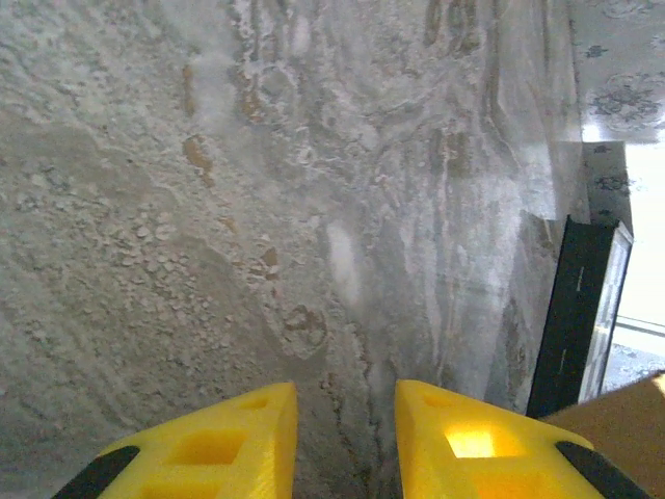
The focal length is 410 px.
1. Which is nearer to the camera, would you say: the spot at pixel (366, 184) or the spot at pixel (112, 110)?
the spot at pixel (112, 110)
2. Give me the depth of the spot at pixel (502, 404).
328 millimeters
3. what is the distance from camera to the spot at pixel (395, 296) minus the distance to the spot at pixel (68, 42)
99 millimeters
4. Determine the distance from the spot at pixel (366, 184) to the spot at pixel (161, 104).
74 millimeters
5. The spot at pixel (224, 190) — depth?
99 millimeters
6. Say how far the spot at pixel (68, 42) is from the spot at pixel (224, 190).
41 millimeters
7. Compute the depth of the spot at pixel (161, 104) in camera coordinates.
84 millimeters
8. How distant is the spot at pixel (395, 296) from the spot at pixel (502, 404)?
220 millimeters
